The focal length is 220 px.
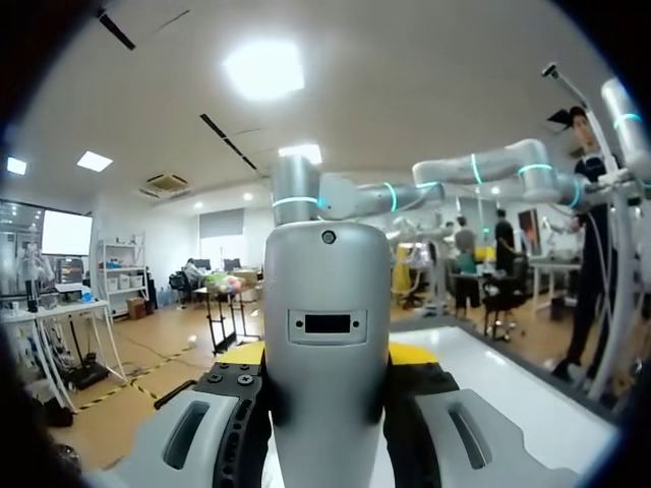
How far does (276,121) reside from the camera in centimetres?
217.0

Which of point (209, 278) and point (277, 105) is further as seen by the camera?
point (209, 278)

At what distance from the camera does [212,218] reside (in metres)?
5.060

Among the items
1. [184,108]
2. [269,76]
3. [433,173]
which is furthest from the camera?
[184,108]

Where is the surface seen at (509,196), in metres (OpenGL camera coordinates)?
(3.881, 1.194, -3.386)

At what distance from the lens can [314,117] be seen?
218.2cm

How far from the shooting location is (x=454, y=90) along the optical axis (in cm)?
152.6

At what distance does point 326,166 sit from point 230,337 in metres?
3.106

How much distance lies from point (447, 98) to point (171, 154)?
363.5cm

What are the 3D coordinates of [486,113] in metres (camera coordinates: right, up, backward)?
(1.949, 1.729, -1.734)

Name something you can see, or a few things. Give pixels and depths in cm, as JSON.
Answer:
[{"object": "probe", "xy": [328, 336], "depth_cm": 6.9}]

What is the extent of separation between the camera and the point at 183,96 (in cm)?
130.1

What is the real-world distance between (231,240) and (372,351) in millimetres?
5569

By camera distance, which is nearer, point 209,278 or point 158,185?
point 209,278

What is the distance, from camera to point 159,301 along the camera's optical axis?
3.708m

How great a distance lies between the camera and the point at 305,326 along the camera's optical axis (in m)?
0.069

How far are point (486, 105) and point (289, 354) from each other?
2.982 m

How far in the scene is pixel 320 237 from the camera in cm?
7.1
